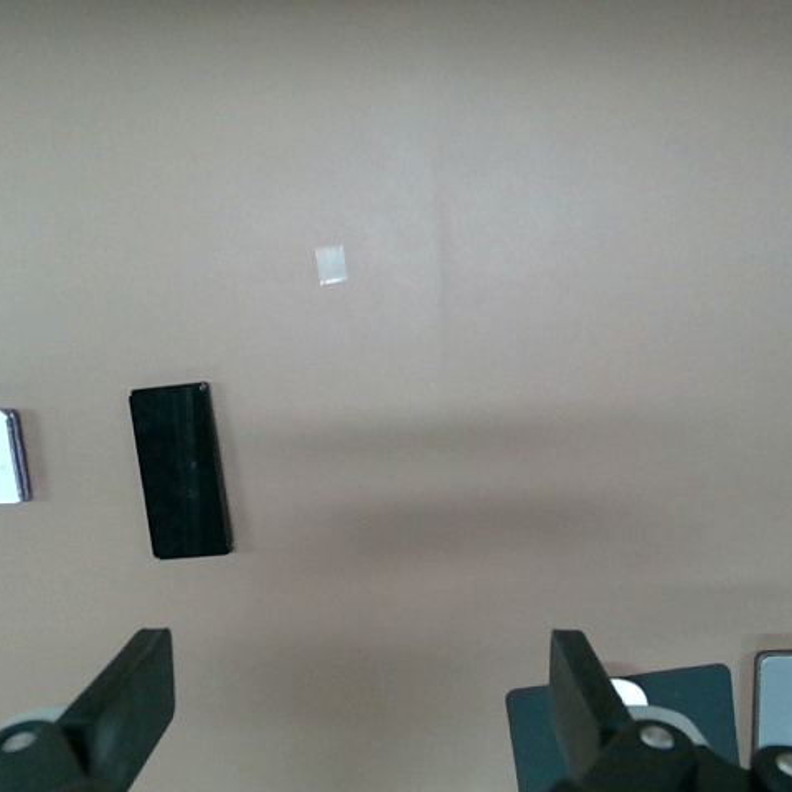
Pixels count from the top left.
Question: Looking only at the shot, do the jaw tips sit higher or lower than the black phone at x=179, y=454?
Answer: In the shot, the jaw tips appear lower than the black phone at x=179, y=454.

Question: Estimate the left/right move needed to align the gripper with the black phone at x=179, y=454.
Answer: It's 18.9 centimeters left.

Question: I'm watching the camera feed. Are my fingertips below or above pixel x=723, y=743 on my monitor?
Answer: The fingertips appear above pixel x=723, y=743 in the picture.

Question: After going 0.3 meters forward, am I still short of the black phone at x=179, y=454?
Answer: yes

